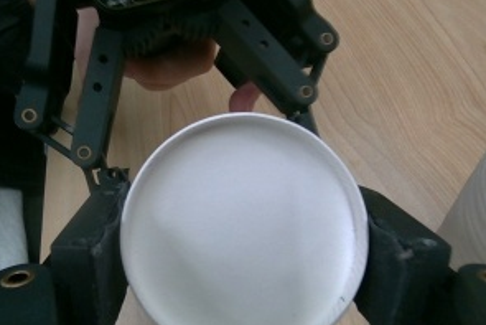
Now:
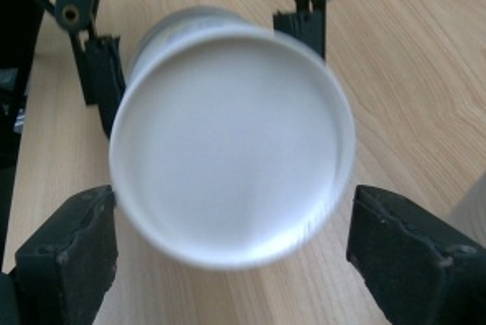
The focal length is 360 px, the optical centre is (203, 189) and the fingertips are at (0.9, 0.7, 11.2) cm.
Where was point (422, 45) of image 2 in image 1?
[421, 46]
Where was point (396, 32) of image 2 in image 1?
[394, 34]
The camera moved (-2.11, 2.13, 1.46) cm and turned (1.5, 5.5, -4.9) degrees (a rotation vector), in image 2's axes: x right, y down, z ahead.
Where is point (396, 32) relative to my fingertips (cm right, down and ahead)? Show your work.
In image 1: (394, 34)
Lens distortion: small
Corrected for the turn = (394, 34) rotated by (-1.5, -5.5, 4.9) degrees = (361, 66)
Shift in x = 361 - 396 = -35 px
Pixels from centre = 361 - 203 = 158 px
Depth = (focal length × move right - pixels from centre × move ahead) / shift = (360 × (-2.11) - 158 × 1.46) / (-35) = (-759.6 - 230.68) / (-35) = -990.28 / (-35) = 28.3 cm
Right of the camera ≈ 15.3 cm
Down from the camera ≈ -12.5 cm
From the fingertips = (right, down, depth) - fingertips = (15.3, -12.5, 28.3) - (0.9, 0.7, 11.2) = (14.4, -13.2, 17.1) cm
Between the fingers? no
